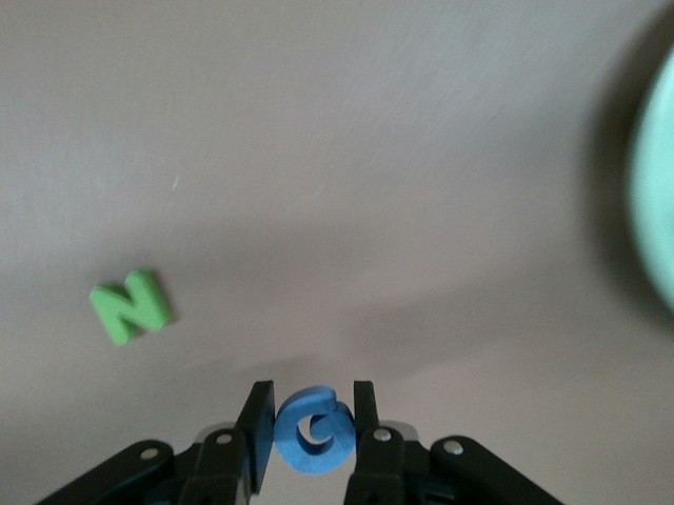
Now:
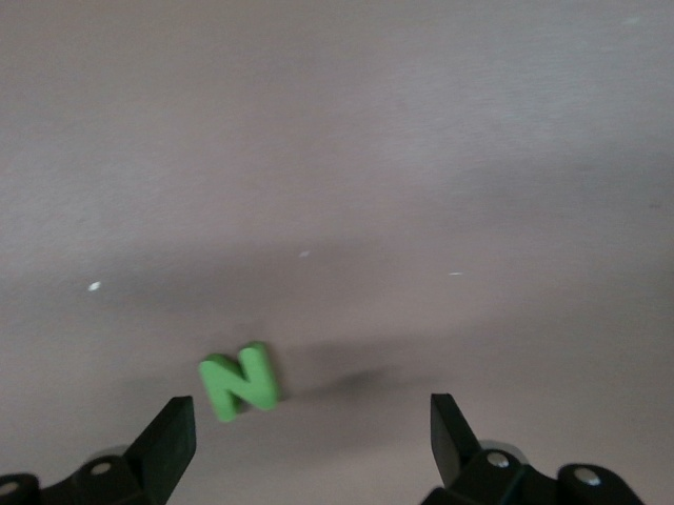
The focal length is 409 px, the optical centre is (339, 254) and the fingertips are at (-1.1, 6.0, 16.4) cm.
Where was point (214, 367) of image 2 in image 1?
[103, 295]
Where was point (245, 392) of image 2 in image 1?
[135, 316]
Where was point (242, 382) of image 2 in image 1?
[131, 306]
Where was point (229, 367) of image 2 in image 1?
[117, 294]
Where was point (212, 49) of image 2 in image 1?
out of view
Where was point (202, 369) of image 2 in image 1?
[92, 298]
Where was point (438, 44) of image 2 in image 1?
out of view
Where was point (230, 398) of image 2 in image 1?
[122, 322]
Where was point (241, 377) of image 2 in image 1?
[129, 302]
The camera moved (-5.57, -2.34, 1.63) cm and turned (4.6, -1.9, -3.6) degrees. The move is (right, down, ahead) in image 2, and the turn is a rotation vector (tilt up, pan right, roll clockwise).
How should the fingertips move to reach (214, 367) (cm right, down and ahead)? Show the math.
Same point in image 1: (103, 295)
Lens distortion: small
Without the rotation = (103, 295) rotated by (-4.6, 1.9, 3.6) degrees = (115, 313)
Disparity in x = 115 − 214 = -99 px
Pixels from centre = 115 − 339 = -224 px
Depth = (focal length × move right − pixels from centre × move ahead) / disparity = (409 × (-5.57) − (-224) × 1.63) / (-99) = (-2278.13 − (-365.12)) / (-99) = -1913.01 / (-99) = 19.3 cm
Right of the camera = (x − centre x) × depth / focal length = (214 − 339) × 19.3 / 409 = -5.9 cm
Down from the camera = (y − centre y) × depth / focal length = (367 − 254) × 19.3 / 409 = 5.3 cm
Offset = (right, down, depth) − fingertips = (-5.9, 5.3, 19.3) − (-1.1, 6.0, 16.4) = (-4.8, -0.7, 2.9) cm
Between the fingers? no
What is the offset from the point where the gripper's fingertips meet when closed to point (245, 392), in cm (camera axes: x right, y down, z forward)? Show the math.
Same point in image 1: (135, 316)
Lens distortion: small
Without the rotation = (135, 316) rotated by (-4.6, 1.9, 3.6) degrees = (144, 336)
Disparity in x = 144 − 245 = -101 px
Pixels from centre = 144 − 339 = -195 px
Depth = (focal length × move right − pixels from centre × move ahead) / disparity = (409 × (-5.57) − (-195) × 1.63) / (-101) = (-2278.13 − (-317.85)) / (-101) = -1960.28 / (-101) = 19.4 cm
Right of the camera = (x − centre x) × depth / focal length = (245 − 339) × 19.4 / 409 = -4.5 cm
Down from the camera = (y − centre y) × depth / focal length = (392 − 254) × 19.4 / 409 = 6.5 cm
Offset = (right, down, depth) − fingertips = (-4.5, 6.5, 19.4) − (-1.1, 6.0, 16.4) = (-3.4, 0.5, 3.0) cm
Between the fingers? no
